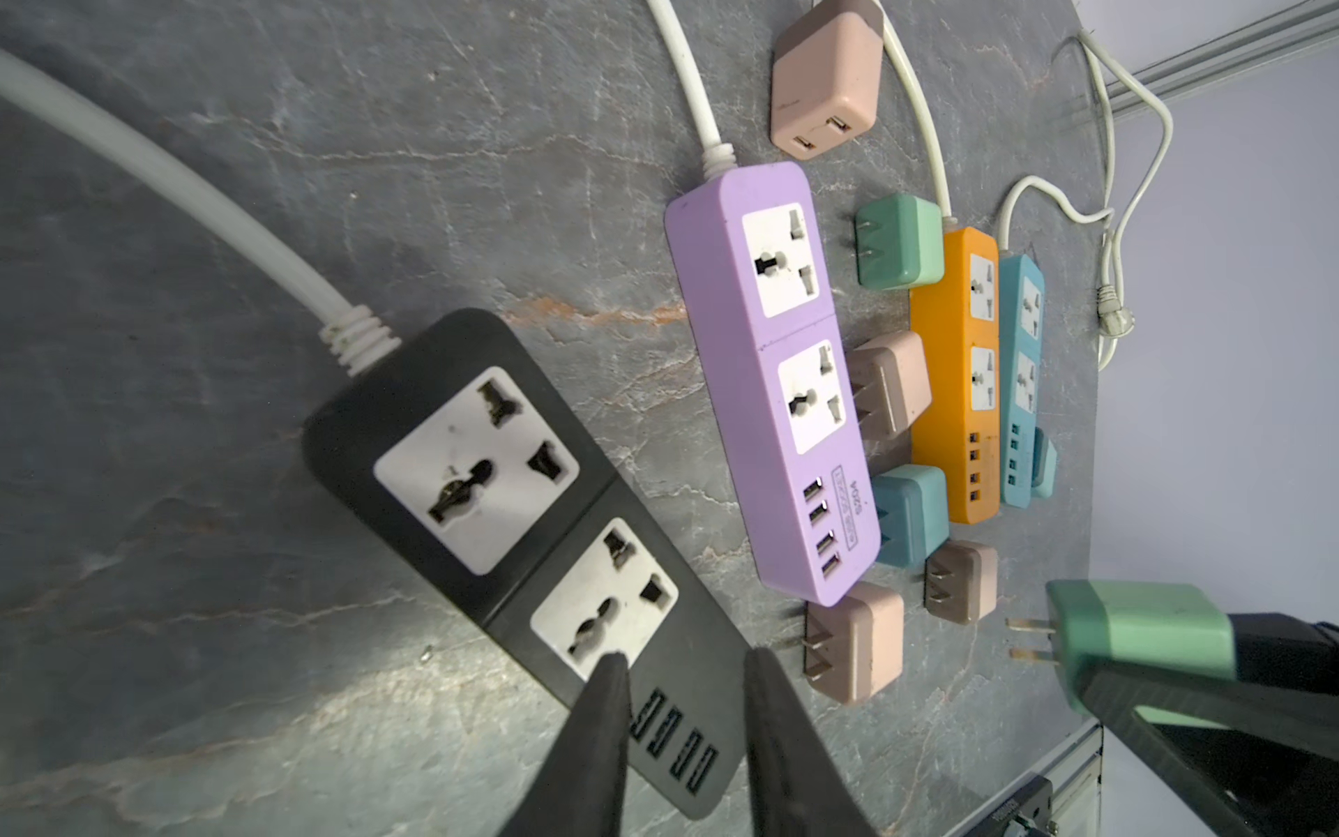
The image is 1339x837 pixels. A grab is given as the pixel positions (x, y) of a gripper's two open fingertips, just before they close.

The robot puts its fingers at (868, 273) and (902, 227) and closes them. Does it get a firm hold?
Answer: No

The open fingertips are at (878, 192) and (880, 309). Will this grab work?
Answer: Yes

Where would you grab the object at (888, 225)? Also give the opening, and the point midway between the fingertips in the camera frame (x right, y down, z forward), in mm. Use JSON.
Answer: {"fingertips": [[879, 190], [890, 309]], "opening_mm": 60, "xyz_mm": [113, -82, 258]}

